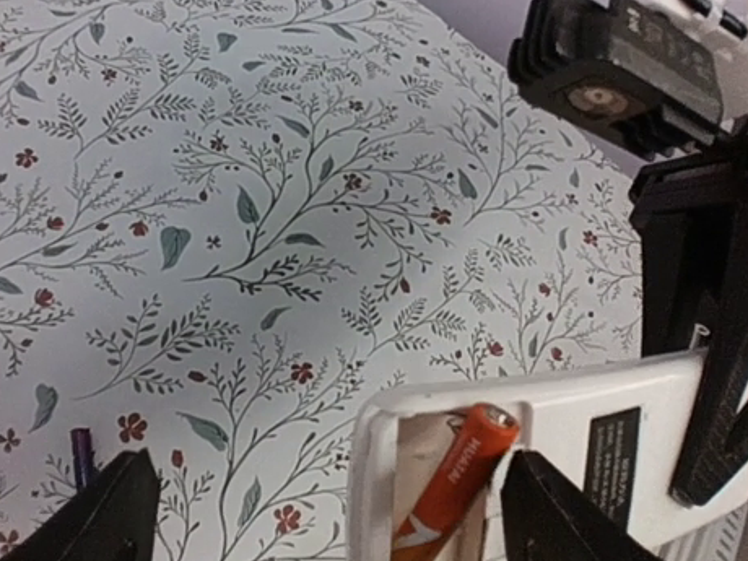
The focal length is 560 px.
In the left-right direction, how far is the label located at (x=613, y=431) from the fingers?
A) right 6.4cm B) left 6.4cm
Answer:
A
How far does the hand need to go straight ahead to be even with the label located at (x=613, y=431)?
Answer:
1.3cm
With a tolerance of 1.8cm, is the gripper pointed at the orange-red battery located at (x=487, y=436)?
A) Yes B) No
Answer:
B
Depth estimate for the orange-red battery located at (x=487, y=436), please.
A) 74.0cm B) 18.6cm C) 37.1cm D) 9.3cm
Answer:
D
